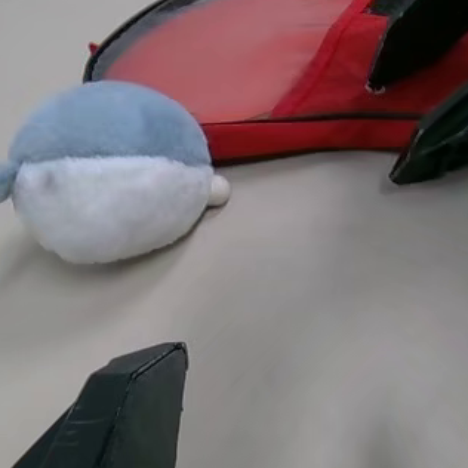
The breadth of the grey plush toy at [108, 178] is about 7.4 centimeters.
